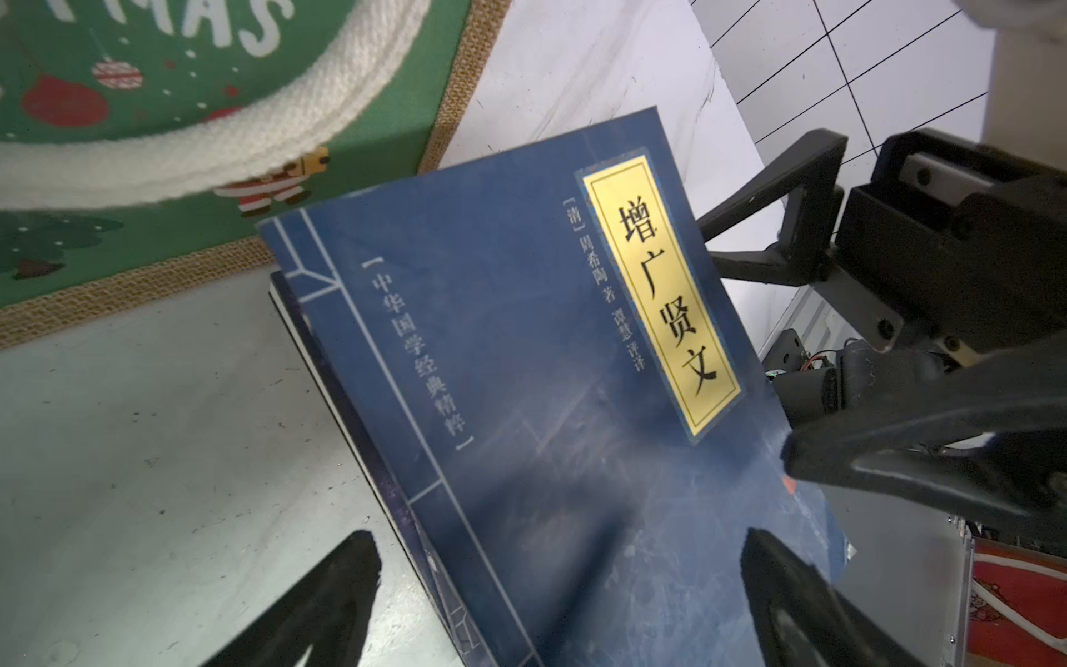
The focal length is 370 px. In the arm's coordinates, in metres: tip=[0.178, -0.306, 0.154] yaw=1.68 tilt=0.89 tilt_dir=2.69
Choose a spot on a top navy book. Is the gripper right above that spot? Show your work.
Top navy book: pixel (520, 313)
Where the gripper would land: (543, 542)
Gap right in the image ~ -0.010 m
Gap up in the image ~ 0.056 m
Image right, in the arm's axes = (cos(yaw), sin(yaw)) = (cos(1.68), sin(1.68)) = (-0.109, 0.994)
Image up, in the arm's axes = (-sin(yaw), cos(yaw)) = (-0.994, -0.109)
Move = gap right * image right + gap up * image up = -0.010 * (-0.109, 0.994) + 0.056 * (-0.994, -0.109) = (-0.055, -0.016) m
New position = tip + move = (0.178, -0.306) + (-0.055, -0.016) = (0.123, -0.322) m
Length of the move = sqrt((-0.055)**2 + (-0.016)**2) = 0.057 m
Lined up (within 0.02 m)? 0.057 >= 0.02, so no
